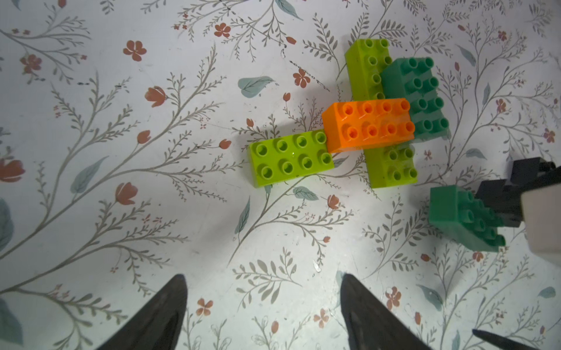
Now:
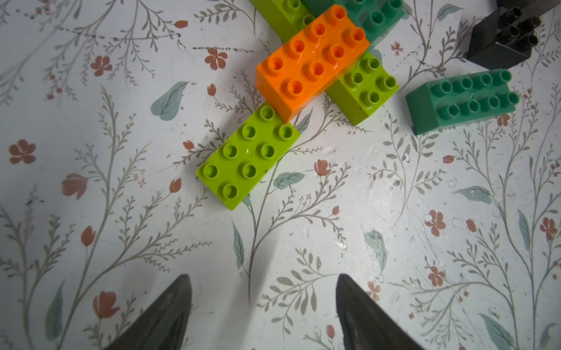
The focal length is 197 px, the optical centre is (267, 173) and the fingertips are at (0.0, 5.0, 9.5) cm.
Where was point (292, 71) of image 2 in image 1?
[354, 121]
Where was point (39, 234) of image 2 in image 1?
[110, 112]
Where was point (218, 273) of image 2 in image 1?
[218, 226]
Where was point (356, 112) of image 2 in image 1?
[378, 179]
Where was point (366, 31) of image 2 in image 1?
[415, 128]
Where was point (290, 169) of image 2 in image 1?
[311, 187]
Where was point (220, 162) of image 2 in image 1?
[270, 148]
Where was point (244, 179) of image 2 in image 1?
[280, 170]
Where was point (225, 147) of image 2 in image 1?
[280, 140]
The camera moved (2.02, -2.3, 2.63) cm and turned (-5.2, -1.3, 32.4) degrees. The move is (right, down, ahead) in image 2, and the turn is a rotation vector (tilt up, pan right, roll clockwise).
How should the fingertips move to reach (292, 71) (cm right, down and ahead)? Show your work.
Match in image 1: (354, 121)
Lens distortion: small, but non-square pixels can throw off triangulation
Depth: about 11.9 cm
Right of the camera: about 1.5 cm
Down from the camera: about -5.8 cm
Offset = (right, down, depth) - fingertips = (1.5, -5.8, 11.9) - (0.0, 5.0, 9.5) = (1.5, -10.8, 2.4) cm
Between the fingers? no
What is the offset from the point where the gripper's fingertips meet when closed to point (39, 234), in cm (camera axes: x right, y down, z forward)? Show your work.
Match in image 1: (110, 112)
Lens distortion: small
With the camera's turn undone = (110, 112) rotated by (5.2, 1.3, -32.4) degrees = (102, 187)
Shift in x = 102 - 39 = 63 px
Pixels from centre = 102 - 267 = -165 px
Depth = (focal length * move right - pixels from centre * move ahead) / shift = (197 * 2.02 - (-165) * 2.63) / 63 = (397.94 - (-433.95)) / 63 = 831.89 / 63 = 13.2 cm
Right of the camera: about -15.4 cm
Down from the camera: about 3.9 cm
Offset = (right, down, depth) - fingertips = (-15.4, 3.9, 13.2) - (0.0, 5.0, 9.5) = (-15.4, -1.1, 3.7) cm
Between the fingers? no
